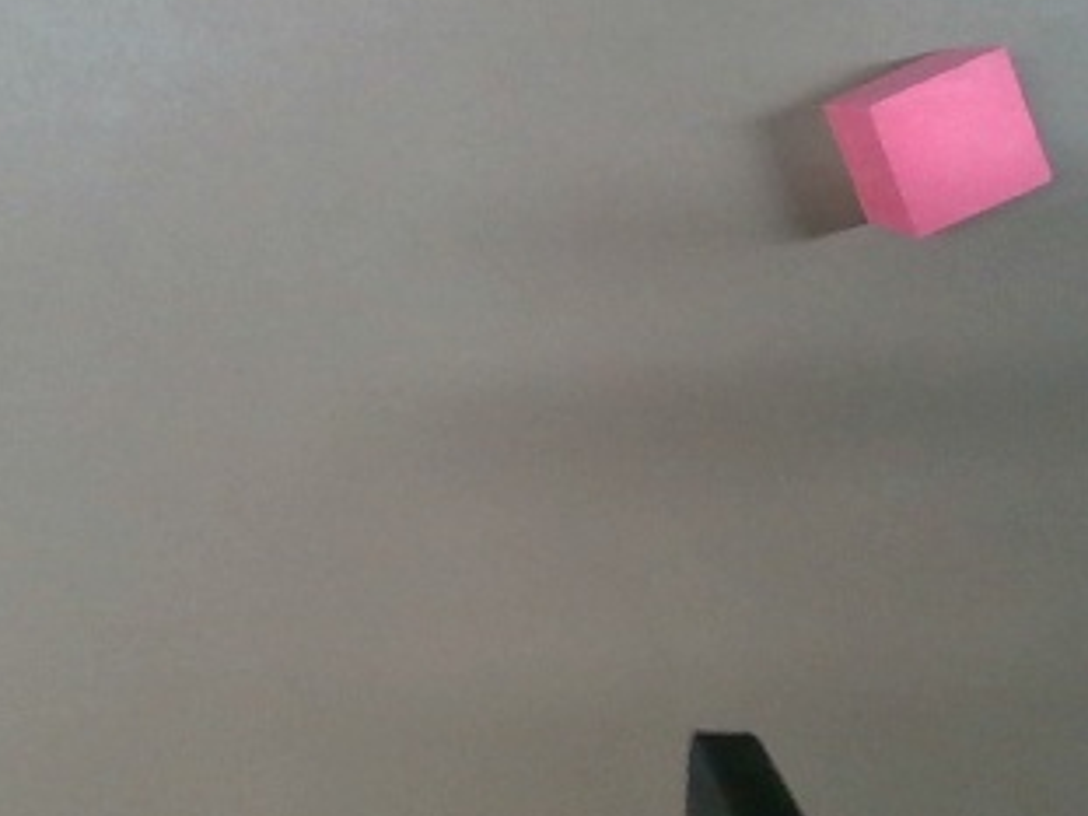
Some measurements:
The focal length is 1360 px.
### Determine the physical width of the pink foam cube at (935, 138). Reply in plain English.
To fit around the pink foam cube at (935, 138), the fingers should spread 7.2 cm.

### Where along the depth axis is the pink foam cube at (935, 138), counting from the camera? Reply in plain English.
In camera coordinates, the pink foam cube at (935, 138) has a depth of 54.8 cm.

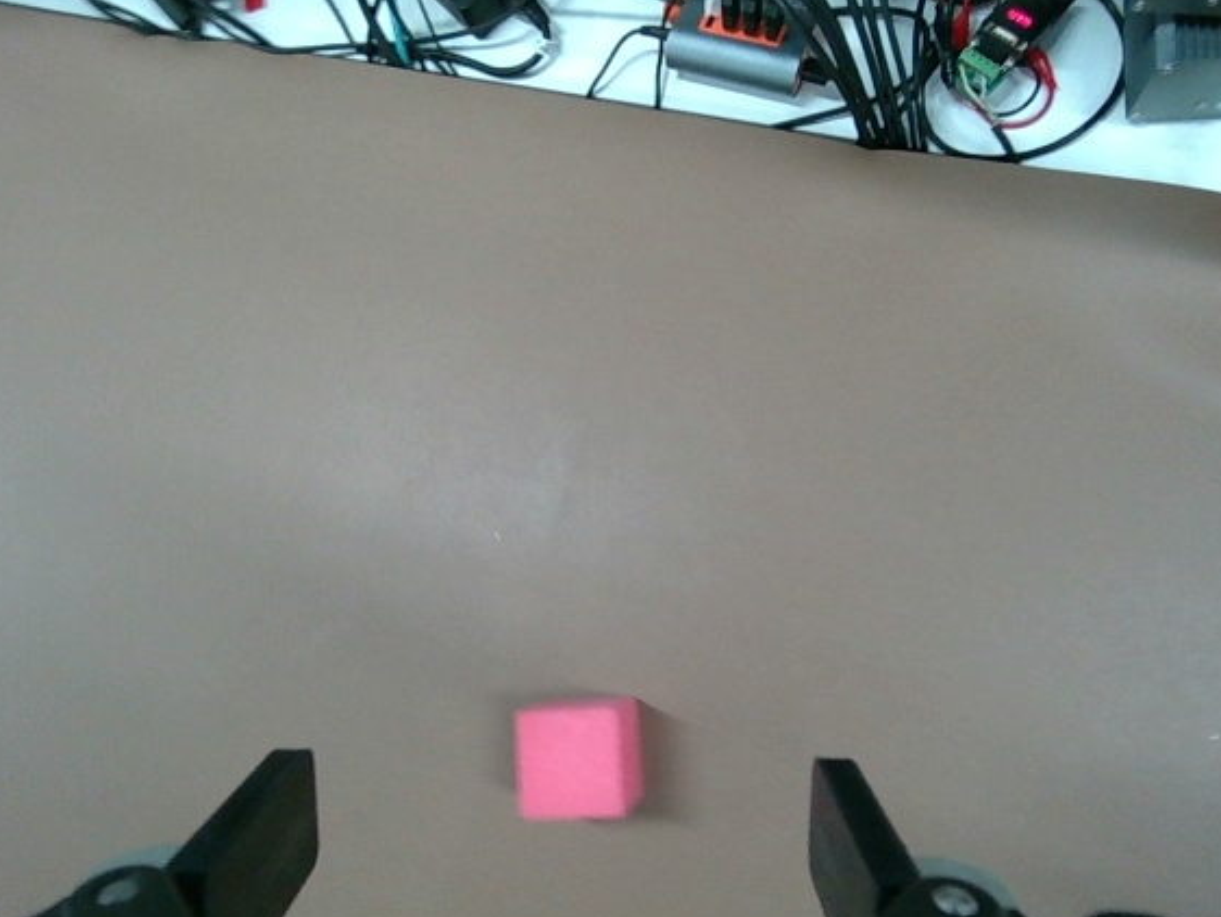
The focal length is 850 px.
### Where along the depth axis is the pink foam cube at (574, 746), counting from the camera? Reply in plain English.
In camera coordinates, the pink foam cube at (574, 746) has a depth of 47.2 cm.

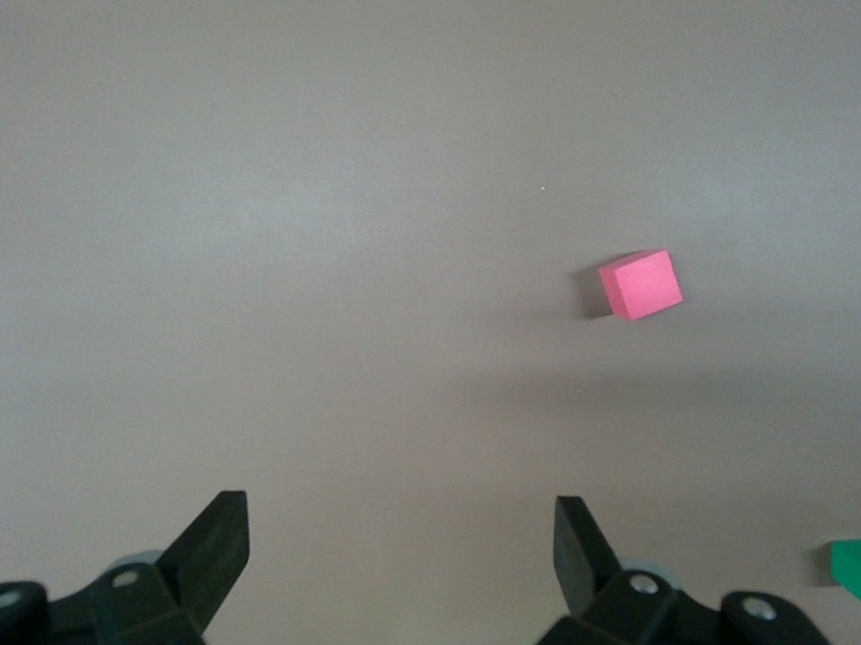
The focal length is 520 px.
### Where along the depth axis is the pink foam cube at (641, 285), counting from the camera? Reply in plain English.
In camera coordinates, the pink foam cube at (641, 285) has a depth of 55.7 cm.

